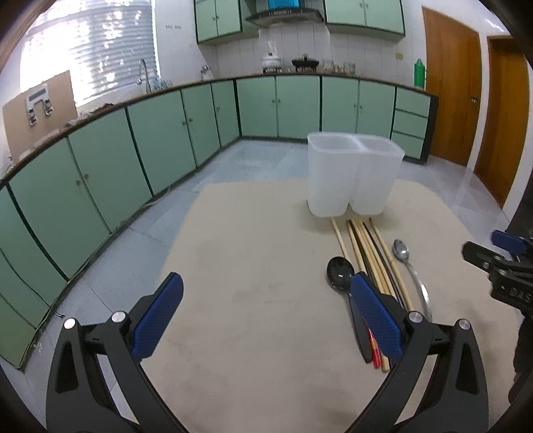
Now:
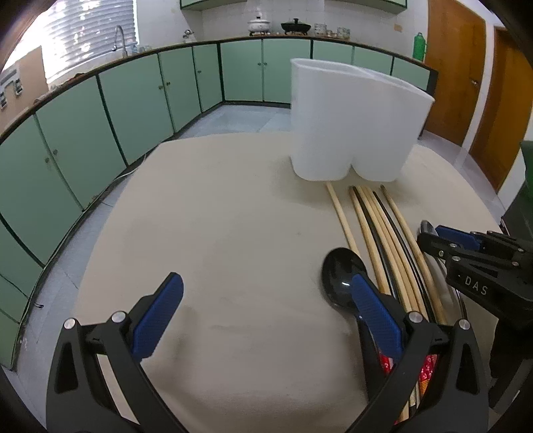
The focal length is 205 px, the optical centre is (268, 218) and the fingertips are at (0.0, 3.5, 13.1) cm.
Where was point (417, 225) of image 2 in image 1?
[392, 244]
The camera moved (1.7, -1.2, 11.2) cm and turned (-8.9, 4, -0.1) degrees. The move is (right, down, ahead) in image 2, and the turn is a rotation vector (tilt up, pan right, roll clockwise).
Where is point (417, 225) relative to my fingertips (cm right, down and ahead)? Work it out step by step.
Same point in image 1: (392, 244)
Lens distortion: too large to triangulate
Depth by eye ≈ 17.5 cm
Right of the camera ≈ 15.8 cm
Down from the camera ≈ 0.8 cm
Offset = (right, down, depth) - fingertips = (15.8, 0.8, 17.5) - (0.0, 3.5, 13.1) = (15.8, -2.7, 4.4) cm
Between the fingers? no
